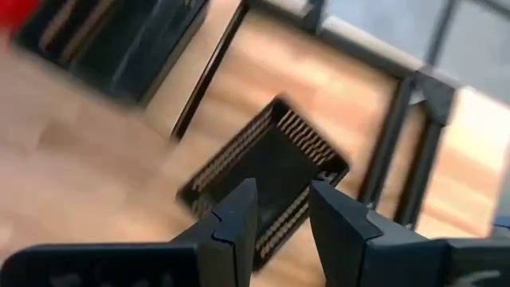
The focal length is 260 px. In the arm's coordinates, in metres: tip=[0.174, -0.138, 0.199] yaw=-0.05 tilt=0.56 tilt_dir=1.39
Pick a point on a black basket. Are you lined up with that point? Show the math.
Black basket: at (279, 152)
Spot straight below the gripper: (253, 193)
Error right in the image ≈ 0.032 m
Error up in the image ≈ 0.052 m
Image right, in the arm's axes = (cos(yaw), sin(yaw)) = (cos(-0.05), sin(-0.05)) = (0.999, -0.050)
Image up, in the arm's axes = (-sin(yaw), cos(yaw)) = (0.050, 0.999)
Move = error right × image right + error up × image up = 0.032 × (0.999, -0.050) + 0.052 × (0.050, 0.999) = (0.035, 0.050) m
New position = tip + move = (0.174, -0.138) + (0.035, 0.050) = (0.209, -0.088) m
Distance to move = √(0.035² + 0.050²) = 0.061 m
Lined up (within 0.02 m)? 0.061 ≥ 0.02, so no
